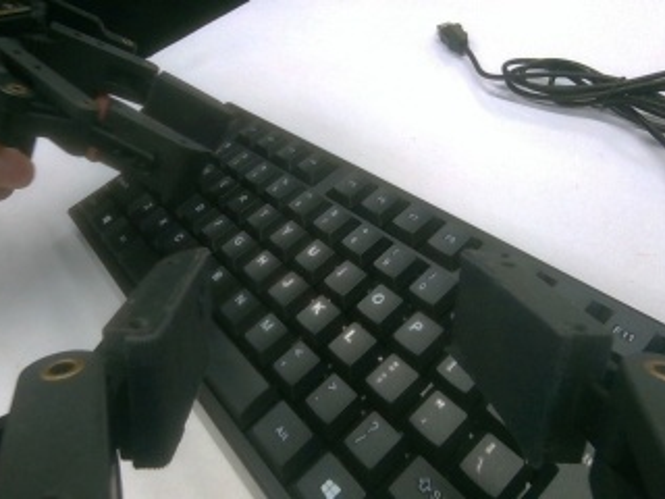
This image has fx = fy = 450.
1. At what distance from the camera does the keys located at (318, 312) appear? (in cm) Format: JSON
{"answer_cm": 17.6}
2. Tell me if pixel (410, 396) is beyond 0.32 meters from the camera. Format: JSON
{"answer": false}
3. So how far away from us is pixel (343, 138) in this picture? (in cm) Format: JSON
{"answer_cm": 28.7}
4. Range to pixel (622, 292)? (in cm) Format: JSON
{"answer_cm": 18.6}
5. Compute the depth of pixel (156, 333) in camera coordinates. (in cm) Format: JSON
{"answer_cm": 6.7}
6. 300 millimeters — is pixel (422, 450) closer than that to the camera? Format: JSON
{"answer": true}
